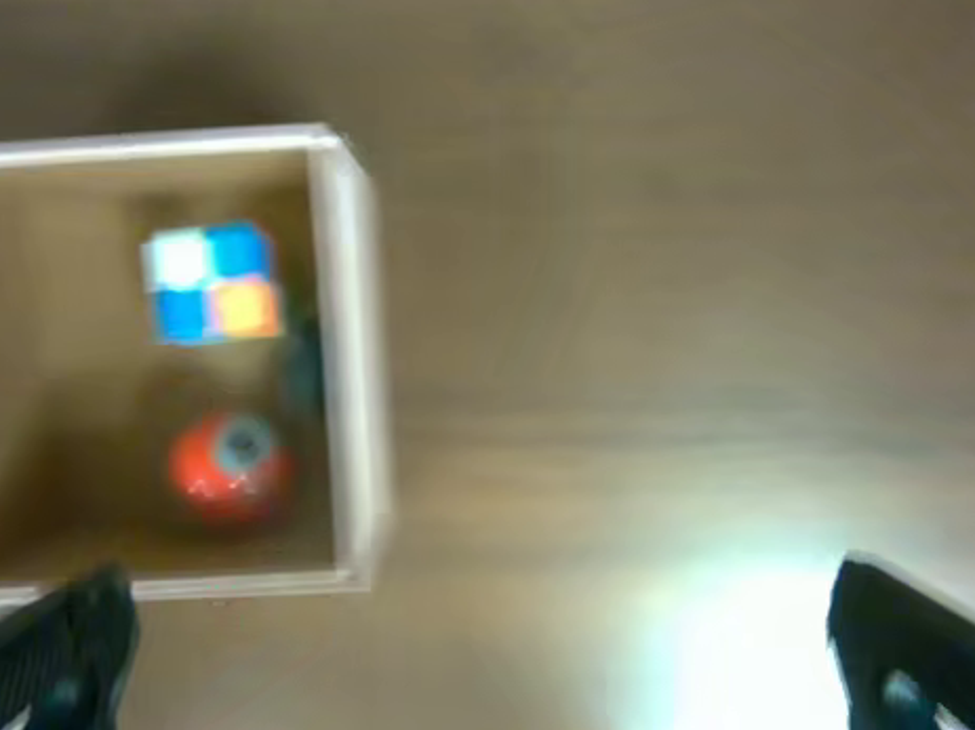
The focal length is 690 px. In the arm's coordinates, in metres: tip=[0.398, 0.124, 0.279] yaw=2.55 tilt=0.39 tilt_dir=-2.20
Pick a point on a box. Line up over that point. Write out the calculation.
Box: at (43, 398)
Where the gripper would land: (460, 392)
Error right in the picture ~ -0.234 m
Error up in the picture ~ -0.004 m
Picture right, in the arm's axes = (cos(yaw), sin(yaw)) = (cos(2.55), sin(2.55)) = (-0.830, 0.558)
Picture up, in the arm's axes = (-sin(yaw), cos(yaw)) = (-0.558, -0.830)
Move = error right * picture right + error up * picture up = -0.234 * (-0.830, 0.558) + (-0.004) * (-0.558, -0.830) = (0.196, -0.127) m
Target = tip + move = (0.398, 0.124) + (0.196, -0.127) = (0.594, -0.003) m
Distance to move = sqrt(0.196**2 + (-0.127)**2) = 0.234 m
Lined up before moving (within 0.02 m)? 0.234 >= 0.02, so no
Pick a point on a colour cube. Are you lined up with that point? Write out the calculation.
Colour cube: at (207, 261)
Where the gripper would land: (460, 392)
Error right in the picture ~ -0.123 m
Error up in the picture ~ 0.068 m
Picture right, in the arm's axes = (cos(yaw), sin(yaw)) = (cos(2.55), sin(2.55)) = (-0.830, 0.558)
Picture up, in the arm's axes = (-sin(yaw), cos(yaw)) = (-0.558, -0.830)
Move = error right * picture right + error up * picture up = -0.123 * (-0.830, 0.558) + 0.068 * (-0.558, -0.830) = (0.064, -0.125) m
Target = tip + move = (0.398, 0.124) + (0.064, -0.125) = (0.462, -0.001) m
Distance to move = sqrt(0.064**2 + (-0.125)**2) = 0.140 m
Lined up (within 0.02 m)? 0.140 >= 0.02, so no
